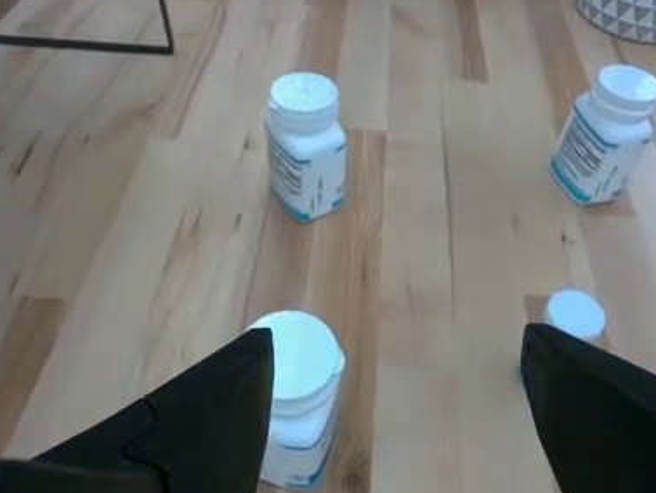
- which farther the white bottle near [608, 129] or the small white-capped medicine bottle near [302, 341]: The white bottle
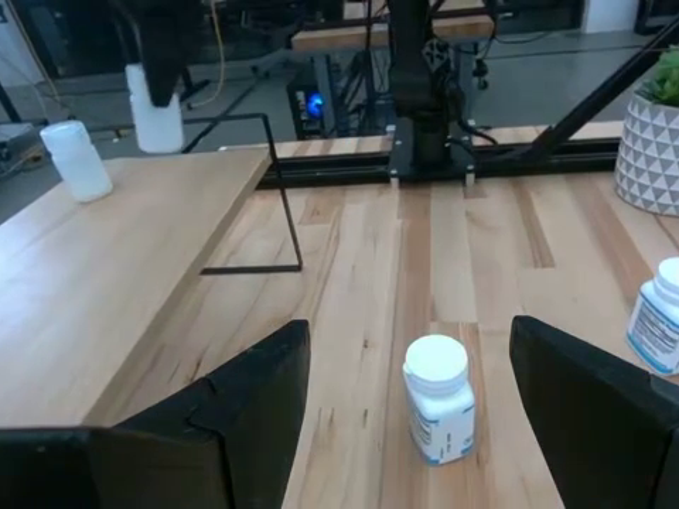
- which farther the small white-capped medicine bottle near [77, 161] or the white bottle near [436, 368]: The small white-capped medicine bottle
